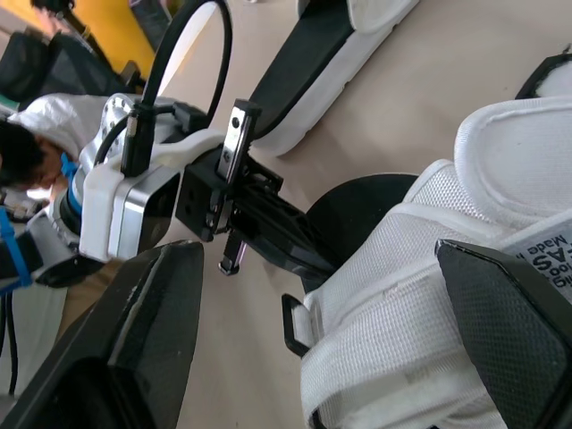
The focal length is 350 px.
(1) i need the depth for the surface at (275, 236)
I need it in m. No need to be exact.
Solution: Depth: 0.19m.
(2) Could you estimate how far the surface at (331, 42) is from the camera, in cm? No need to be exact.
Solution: 26cm or so.
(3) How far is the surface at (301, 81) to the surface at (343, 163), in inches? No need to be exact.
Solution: Just about 3in.
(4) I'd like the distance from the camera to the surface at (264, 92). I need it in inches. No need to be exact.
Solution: The depth is 12in.
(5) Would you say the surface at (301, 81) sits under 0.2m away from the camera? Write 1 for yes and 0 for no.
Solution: 0
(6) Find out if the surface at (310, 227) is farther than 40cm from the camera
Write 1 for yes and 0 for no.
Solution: 0
